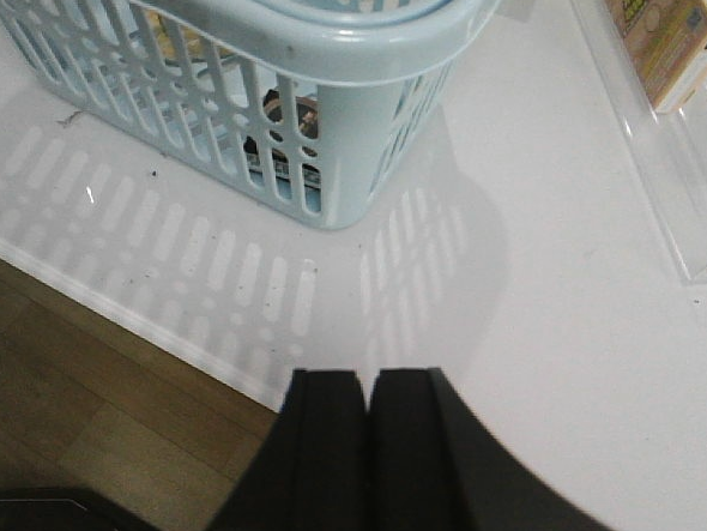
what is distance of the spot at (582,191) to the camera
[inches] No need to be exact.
Approx. 16 inches

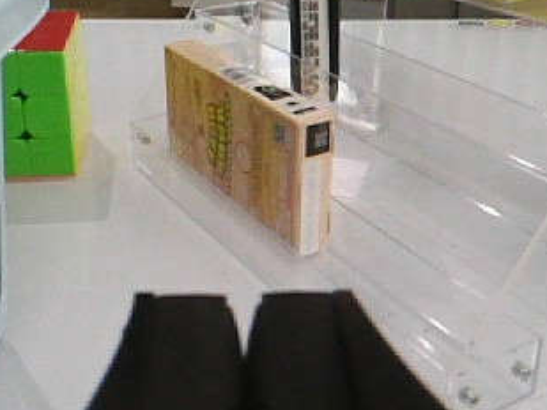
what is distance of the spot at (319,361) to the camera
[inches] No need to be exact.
Approx. 4 inches

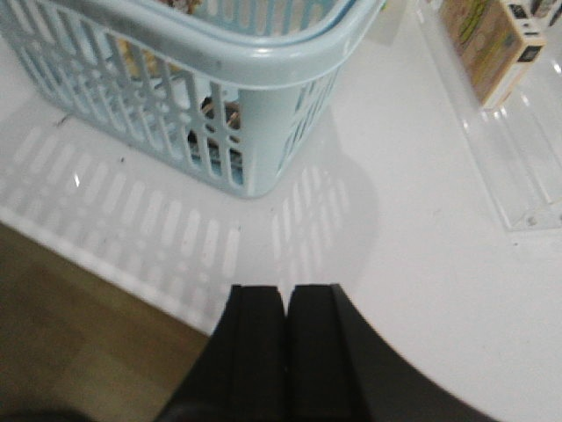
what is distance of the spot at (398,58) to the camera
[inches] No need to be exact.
Approx. 20 inches

